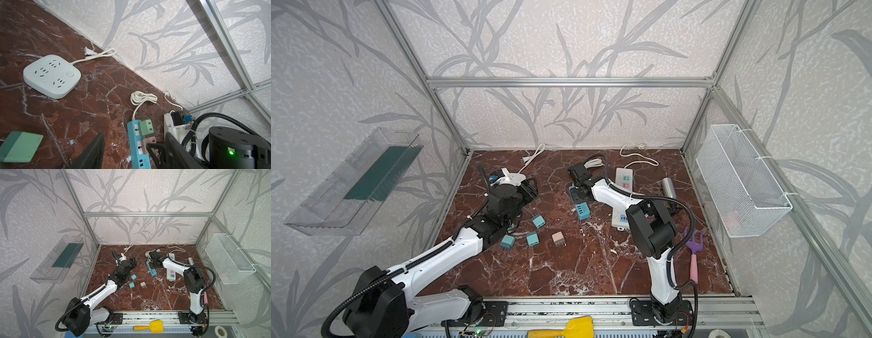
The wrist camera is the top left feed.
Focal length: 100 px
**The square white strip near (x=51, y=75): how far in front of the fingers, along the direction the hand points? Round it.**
0.16m

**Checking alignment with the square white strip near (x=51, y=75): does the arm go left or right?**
left

